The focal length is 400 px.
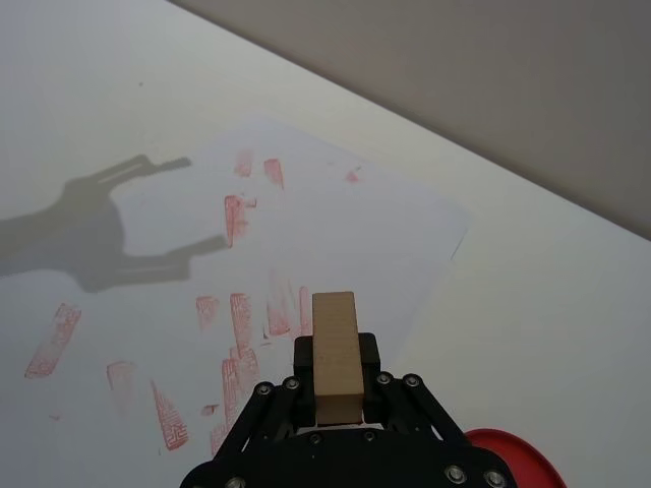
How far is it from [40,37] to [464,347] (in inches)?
17.04

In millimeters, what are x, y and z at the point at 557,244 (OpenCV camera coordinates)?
(172, 0, 296)

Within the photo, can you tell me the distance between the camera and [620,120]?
29.9 cm

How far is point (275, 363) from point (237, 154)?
0.17 m

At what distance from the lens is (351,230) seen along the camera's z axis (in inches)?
10.86

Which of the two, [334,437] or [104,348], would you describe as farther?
[104,348]

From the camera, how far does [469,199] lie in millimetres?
312

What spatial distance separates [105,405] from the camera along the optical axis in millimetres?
203

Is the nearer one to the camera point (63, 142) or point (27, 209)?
point (27, 209)

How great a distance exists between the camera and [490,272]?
0.27m

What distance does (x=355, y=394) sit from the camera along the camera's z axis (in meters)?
0.14

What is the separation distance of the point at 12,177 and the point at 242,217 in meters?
0.16

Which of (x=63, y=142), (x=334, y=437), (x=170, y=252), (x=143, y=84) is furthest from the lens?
(x=143, y=84)

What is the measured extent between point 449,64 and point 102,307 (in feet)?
1.07

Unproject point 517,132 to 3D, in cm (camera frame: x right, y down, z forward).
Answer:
(16.5, -9.7, 34.5)

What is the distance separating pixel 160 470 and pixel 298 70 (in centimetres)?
35.4

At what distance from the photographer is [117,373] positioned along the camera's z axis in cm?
21.1

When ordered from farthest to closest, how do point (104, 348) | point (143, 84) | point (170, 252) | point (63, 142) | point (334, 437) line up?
point (143, 84) > point (63, 142) > point (170, 252) > point (104, 348) > point (334, 437)

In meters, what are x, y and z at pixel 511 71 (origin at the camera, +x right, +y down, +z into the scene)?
(0.149, -0.140, 0.322)

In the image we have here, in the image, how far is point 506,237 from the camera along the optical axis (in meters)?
0.29

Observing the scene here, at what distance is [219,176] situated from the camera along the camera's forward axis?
0.29 m

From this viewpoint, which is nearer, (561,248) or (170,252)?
(170,252)

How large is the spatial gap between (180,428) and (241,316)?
2.54 inches
